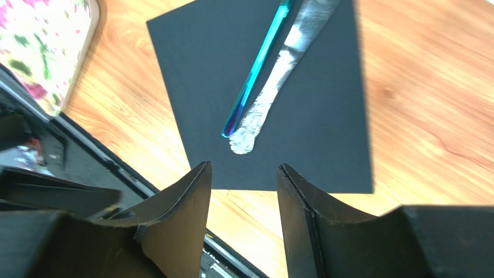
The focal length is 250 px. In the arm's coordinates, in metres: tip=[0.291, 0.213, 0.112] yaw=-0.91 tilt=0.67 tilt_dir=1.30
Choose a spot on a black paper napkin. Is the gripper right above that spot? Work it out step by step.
Black paper napkin: at (313, 127)
Going straight down, the gripper lands at: (289, 122)
Offset right in the picture: about 0.021 m
Offset up in the picture: about -0.002 m
Picture right, in the arm's axes = (cos(yaw), sin(yaw)) = (cos(-0.91), sin(-0.91)) = (0.614, -0.790)
Picture up, in the arm's axes = (-sin(yaw), cos(yaw)) = (0.790, 0.614)
Move = offset right * picture right + offset up * picture up = 0.021 * (0.614, -0.790) + (-0.002) * (0.790, 0.614) = (0.011, -0.018) m
Goal = tip + move = (0.291, 0.213) + (0.011, -0.018) = (0.302, 0.195) m
Distance to move = sqrt(0.011^2 + (-0.018)^2) = 0.021 m
Lined up (within 0.02 m)? 0.021 >= 0.02, so no
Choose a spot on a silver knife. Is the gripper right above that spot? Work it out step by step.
Silver knife: at (278, 75)
Going straight down, the gripper lands at: (289, 122)
Offset right in the picture: about -0.011 m
Offset up in the picture: about 0.043 m
Picture right, in the arm's axes = (cos(yaw), sin(yaw)) = (cos(-0.91), sin(-0.91)) = (0.614, -0.790)
Picture up, in the arm's axes = (-sin(yaw), cos(yaw)) = (0.790, 0.614)
Move = offset right * picture right + offset up * picture up = -0.011 * (0.614, -0.790) + 0.043 * (0.790, 0.614) = (0.027, 0.035) m
Goal = tip + move = (0.291, 0.213) + (0.027, 0.035) = (0.318, 0.248) m
Distance to move = sqrt(0.027^2 + 0.035^2) = 0.044 m
Lined up (within 0.02 m)? 0.044 >= 0.02, so no
